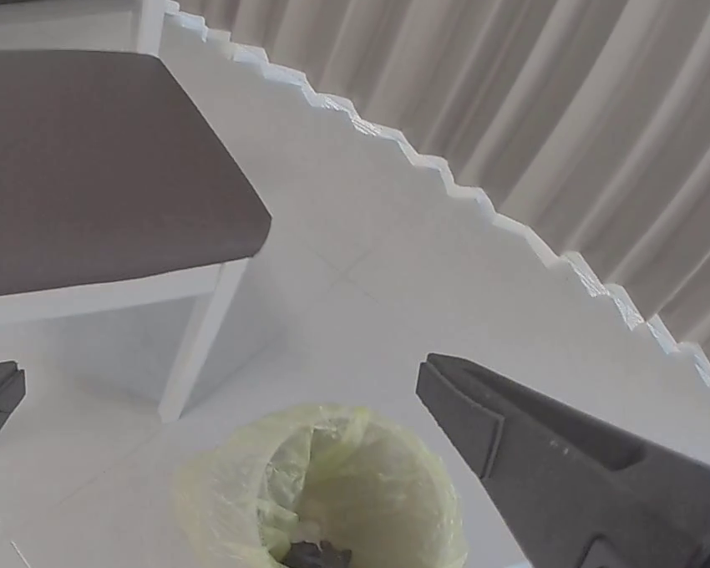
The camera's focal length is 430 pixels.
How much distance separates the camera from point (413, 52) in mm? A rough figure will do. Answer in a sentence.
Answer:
The z-distance from the camera to point (413, 52) is 1359 millimetres.
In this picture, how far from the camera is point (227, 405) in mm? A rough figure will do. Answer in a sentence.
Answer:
The depth at point (227, 405) is 689 millimetres.
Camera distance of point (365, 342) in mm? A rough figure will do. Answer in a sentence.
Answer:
Along the camera's viewing axis, point (365, 342) is 903 millimetres out.
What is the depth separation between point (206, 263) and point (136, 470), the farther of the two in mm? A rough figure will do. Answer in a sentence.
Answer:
Point (136, 470) is farther from the camera than point (206, 263) by 250 millimetres.
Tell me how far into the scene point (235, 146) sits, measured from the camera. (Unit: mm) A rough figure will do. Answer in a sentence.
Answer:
The camera is separated from point (235, 146) by 1144 millimetres.
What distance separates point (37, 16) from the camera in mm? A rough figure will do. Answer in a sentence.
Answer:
The camera sees point (37, 16) at a depth of 1182 millimetres.
